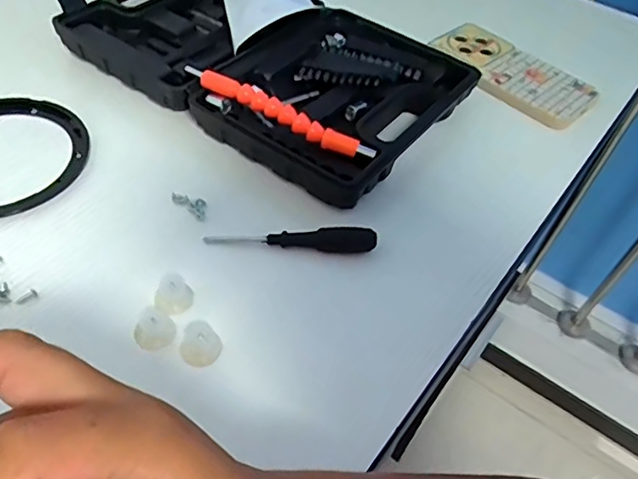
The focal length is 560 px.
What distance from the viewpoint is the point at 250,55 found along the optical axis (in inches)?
19.89

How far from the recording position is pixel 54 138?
44.1 centimetres

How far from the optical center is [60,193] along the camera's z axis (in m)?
0.41

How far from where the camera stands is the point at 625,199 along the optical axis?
1.02m

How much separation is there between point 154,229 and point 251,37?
8.51 inches

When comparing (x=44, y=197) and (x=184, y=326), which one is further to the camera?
(x=44, y=197)

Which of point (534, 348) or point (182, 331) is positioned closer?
point (182, 331)

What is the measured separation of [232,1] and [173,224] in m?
0.26

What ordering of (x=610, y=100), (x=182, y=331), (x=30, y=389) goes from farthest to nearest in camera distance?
(x=610, y=100)
(x=182, y=331)
(x=30, y=389)

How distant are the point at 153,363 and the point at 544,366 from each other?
1.05 m

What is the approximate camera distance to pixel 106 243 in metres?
0.38

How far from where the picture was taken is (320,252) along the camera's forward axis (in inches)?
15.34

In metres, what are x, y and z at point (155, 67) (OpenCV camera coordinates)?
(-0.140, -0.147, 0.472)

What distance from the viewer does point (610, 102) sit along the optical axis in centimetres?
87.8

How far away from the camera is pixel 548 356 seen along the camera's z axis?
118.0cm

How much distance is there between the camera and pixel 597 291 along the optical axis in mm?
1180

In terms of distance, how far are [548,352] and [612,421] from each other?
0.614ft

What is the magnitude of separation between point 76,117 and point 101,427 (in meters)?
0.37

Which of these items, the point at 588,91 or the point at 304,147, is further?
the point at 588,91

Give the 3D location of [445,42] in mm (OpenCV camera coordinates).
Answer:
(126, -197, 567)

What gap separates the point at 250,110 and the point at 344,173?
0.10 metres

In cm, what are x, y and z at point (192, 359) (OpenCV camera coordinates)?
(-7.5, 7.1, 33.0)

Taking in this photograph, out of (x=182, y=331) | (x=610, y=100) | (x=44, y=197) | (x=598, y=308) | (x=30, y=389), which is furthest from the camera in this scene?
(x=598, y=308)
